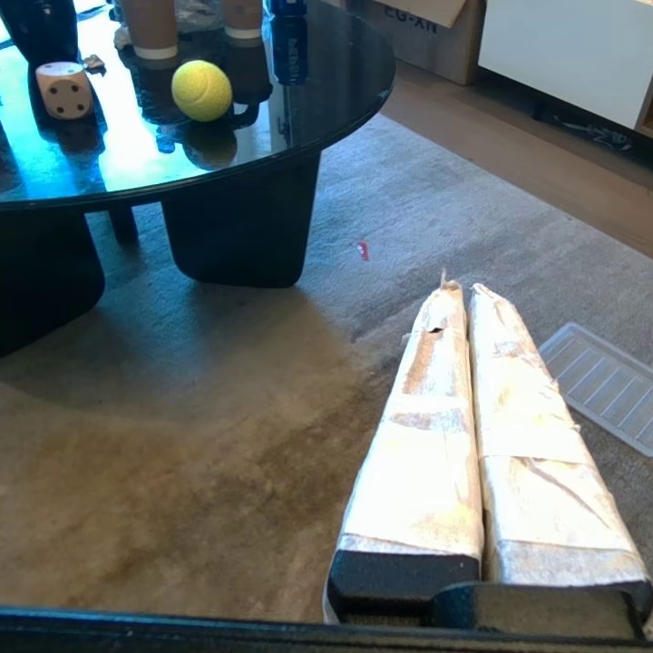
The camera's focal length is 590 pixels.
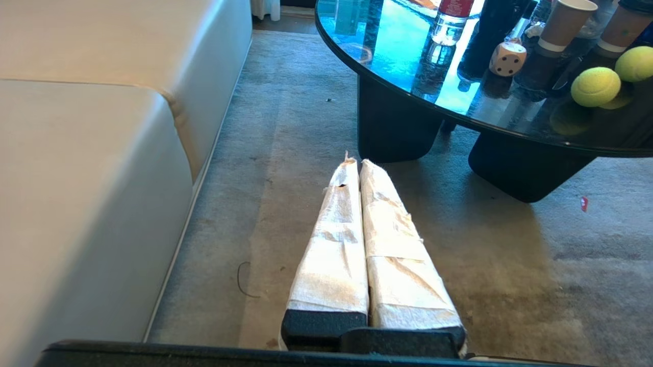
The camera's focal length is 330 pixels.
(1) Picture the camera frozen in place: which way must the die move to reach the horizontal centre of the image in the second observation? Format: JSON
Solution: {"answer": "left"}
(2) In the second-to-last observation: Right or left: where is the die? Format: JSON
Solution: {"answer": "left"}
